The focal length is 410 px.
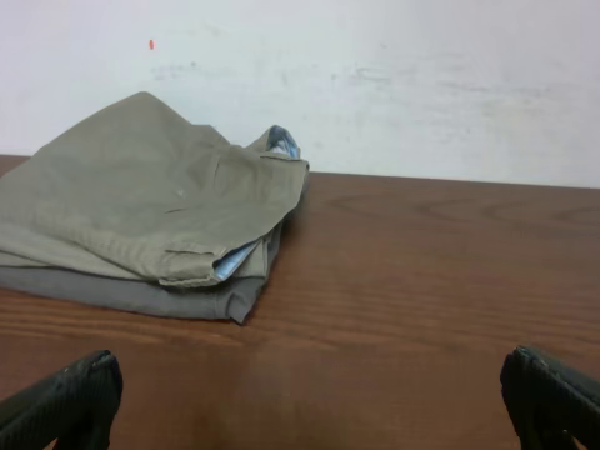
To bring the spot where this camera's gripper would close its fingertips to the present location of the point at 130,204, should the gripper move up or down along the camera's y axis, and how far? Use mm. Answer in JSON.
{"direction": "up", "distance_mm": 54}

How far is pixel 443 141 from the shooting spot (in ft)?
1.986

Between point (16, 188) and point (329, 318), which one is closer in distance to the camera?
point (329, 318)

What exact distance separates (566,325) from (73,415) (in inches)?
15.90

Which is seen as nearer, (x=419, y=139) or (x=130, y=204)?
(x=130, y=204)

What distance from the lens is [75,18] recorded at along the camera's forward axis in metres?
0.525

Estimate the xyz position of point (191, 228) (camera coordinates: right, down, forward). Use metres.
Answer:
(-0.091, 0.003, 0.348)

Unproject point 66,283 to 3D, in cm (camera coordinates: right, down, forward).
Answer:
(-19.2, 4.8, 33.9)

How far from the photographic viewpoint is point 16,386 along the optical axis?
11.07 inches

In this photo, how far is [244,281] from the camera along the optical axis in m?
0.331

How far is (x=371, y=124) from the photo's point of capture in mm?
591

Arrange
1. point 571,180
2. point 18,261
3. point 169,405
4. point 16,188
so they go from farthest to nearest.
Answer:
point 571,180
point 16,188
point 18,261
point 169,405

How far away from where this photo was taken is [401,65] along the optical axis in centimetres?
55.0

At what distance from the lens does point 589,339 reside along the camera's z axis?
0.344m

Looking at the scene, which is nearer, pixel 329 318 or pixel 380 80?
pixel 329 318

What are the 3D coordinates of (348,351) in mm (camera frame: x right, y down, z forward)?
(39, 101, 322)

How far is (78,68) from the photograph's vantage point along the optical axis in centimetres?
55.5

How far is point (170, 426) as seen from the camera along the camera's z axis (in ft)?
0.859

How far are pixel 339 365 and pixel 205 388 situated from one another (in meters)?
0.100

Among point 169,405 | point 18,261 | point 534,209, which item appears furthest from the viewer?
point 534,209

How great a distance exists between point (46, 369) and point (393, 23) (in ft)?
1.733

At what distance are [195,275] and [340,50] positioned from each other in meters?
0.386

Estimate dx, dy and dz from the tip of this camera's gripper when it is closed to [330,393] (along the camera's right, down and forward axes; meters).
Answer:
(0.020, 0.086, 0.194)

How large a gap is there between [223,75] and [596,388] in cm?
56.2

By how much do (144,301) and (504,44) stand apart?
545 mm

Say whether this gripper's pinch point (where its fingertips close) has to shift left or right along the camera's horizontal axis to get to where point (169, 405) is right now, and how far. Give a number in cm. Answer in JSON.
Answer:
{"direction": "left", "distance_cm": 9.0}

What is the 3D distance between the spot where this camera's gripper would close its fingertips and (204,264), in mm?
207
